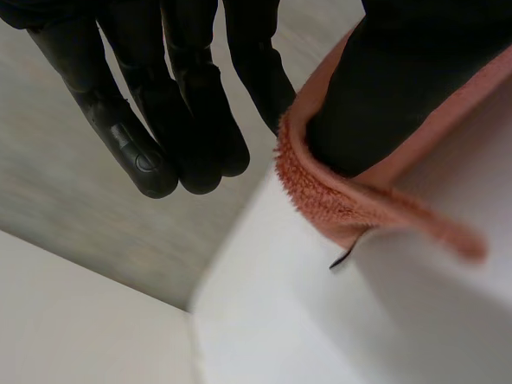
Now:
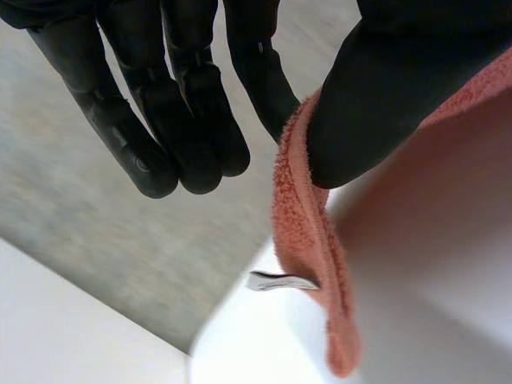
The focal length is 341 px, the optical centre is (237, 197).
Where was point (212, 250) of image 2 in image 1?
[198, 222]
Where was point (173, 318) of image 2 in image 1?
[171, 284]
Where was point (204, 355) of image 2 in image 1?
[202, 311]
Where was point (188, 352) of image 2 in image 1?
[187, 310]
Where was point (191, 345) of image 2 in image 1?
[189, 304]
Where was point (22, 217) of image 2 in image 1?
[25, 213]
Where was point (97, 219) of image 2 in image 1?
[93, 207]
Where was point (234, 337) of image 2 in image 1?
[226, 293]
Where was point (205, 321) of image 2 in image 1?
[198, 283]
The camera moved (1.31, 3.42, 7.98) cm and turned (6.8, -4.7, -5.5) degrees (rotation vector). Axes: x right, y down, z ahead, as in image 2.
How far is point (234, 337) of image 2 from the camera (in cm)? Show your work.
Same point in image 1: (226, 293)
Lens distortion: small
Corrected for the turn = (226, 293) rotated by (-6.8, 4.7, 5.5) degrees = (243, 338)
Disparity in x = 243 − 234 = 9 px, too small to triangulate
Depth ≈ 49.5 cm
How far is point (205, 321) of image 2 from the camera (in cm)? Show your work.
Same point in image 1: (198, 283)
Lens distortion: small
Corrected for the turn = (198, 283) rotated by (-6.8, 4.7, 5.5) degrees = (215, 324)
Disparity in x = 215 − 205 = 10 px
Pixels from centre = 215 − 237 = -22 px
Depth = (focal length × move right − pixels from centre × move ahead) ÷ disparity = (341 × 1.31 − (-22) × 7.98) ÷ 10 = (446.71 − (-175.56)) ÷ 10 = 622.27 ÷ 10 = 62.2 cm
